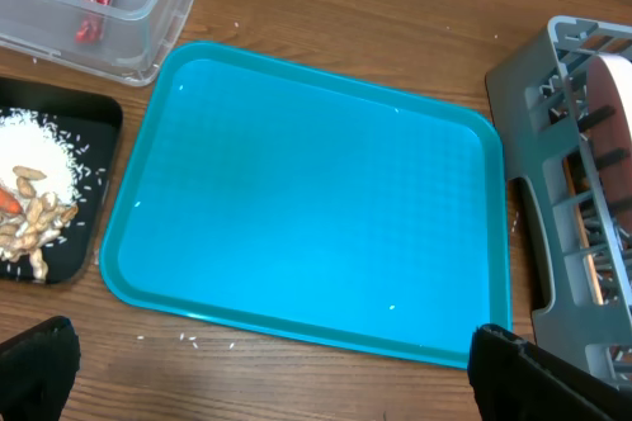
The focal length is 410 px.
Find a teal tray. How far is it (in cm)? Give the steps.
Position in the image: (306, 228)
Edges: (128, 164), (507, 245)
Size in pixels = √((507 - 128)² + (245 - 164)²) = 388 px
Real size ≈ 41.0 cm
Distance = focal length · real size / size in pixels = 410 · 41.0 / 388 = 43.3 cm
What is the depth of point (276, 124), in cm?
46.6
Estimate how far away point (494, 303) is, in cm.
43.0
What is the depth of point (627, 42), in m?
0.495
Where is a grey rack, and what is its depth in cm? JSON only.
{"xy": [605, 325], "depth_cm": 36.3}
